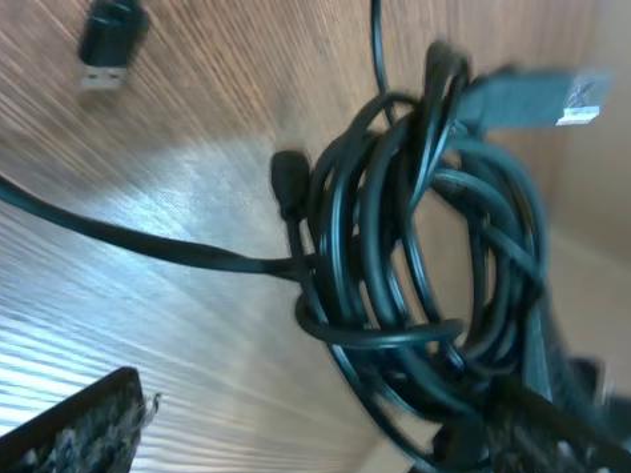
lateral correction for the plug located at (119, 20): Left
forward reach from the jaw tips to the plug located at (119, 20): 9 cm
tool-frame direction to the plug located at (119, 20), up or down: Up
